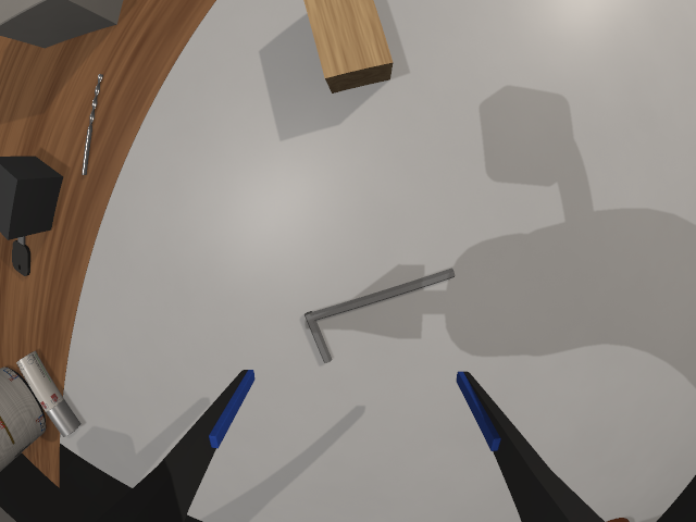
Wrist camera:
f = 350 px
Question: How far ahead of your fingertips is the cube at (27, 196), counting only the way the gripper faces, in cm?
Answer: 2 centimetres

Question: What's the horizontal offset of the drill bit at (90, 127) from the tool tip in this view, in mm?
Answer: 152 millimetres left

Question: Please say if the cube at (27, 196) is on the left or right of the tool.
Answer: Left

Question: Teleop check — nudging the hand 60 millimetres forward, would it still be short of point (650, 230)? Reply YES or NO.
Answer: NO

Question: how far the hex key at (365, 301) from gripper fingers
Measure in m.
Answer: 0.04 metres

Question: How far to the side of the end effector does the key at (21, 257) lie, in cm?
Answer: 24 centimetres left

